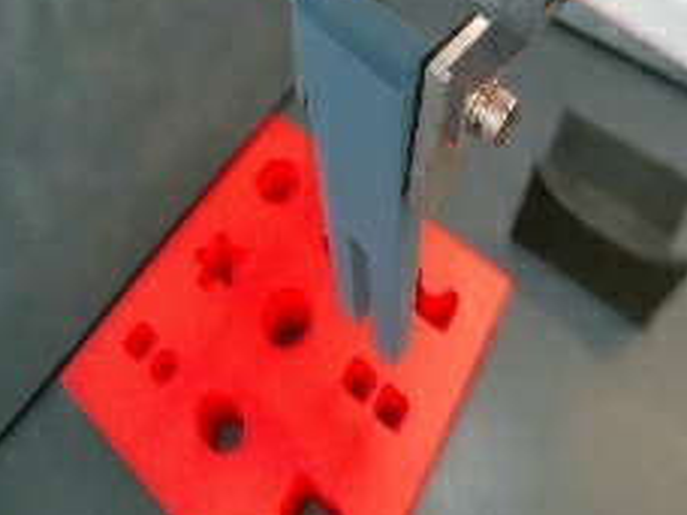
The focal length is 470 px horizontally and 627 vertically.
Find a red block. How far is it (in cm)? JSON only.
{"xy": [230, 377], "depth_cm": 31.8}
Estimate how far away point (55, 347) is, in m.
0.373
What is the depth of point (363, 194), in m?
0.156
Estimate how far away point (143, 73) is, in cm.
41.3
